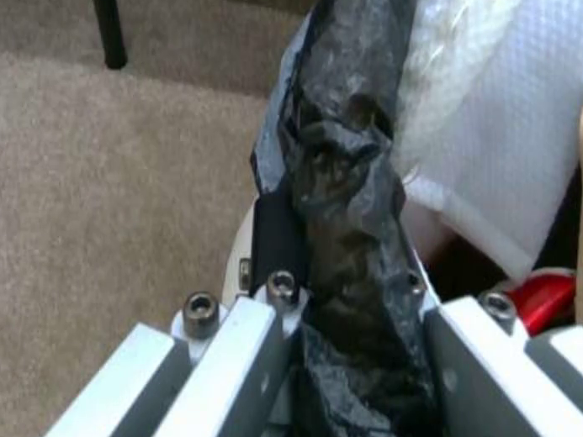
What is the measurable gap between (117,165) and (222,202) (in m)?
0.120

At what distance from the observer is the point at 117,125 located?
462 mm

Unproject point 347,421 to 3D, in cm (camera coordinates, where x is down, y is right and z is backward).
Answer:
(3.3, 1.2, -9.2)

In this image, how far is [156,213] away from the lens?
0.439m

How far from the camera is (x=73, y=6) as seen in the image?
0.501m

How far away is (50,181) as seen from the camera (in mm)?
424

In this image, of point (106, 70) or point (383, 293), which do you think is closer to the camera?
point (383, 293)

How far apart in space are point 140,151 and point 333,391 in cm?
41.4

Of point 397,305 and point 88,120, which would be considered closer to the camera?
point 397,305

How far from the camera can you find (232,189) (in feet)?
1.532

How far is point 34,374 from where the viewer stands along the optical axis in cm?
36.5

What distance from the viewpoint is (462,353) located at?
3.21 inches

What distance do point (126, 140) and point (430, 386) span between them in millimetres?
436

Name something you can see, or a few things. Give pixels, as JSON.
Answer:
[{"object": "black bag", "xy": [349, 163]}]

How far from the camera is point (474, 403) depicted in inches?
3.13

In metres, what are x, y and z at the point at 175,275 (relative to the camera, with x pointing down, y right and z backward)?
(0.043, -0.119, -0.422)

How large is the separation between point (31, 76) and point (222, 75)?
222 mm

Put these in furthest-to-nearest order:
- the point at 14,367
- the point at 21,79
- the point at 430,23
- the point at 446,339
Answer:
the point at 21,79 > the point at 14,367 > the point at 430,23 > the point at 446,339
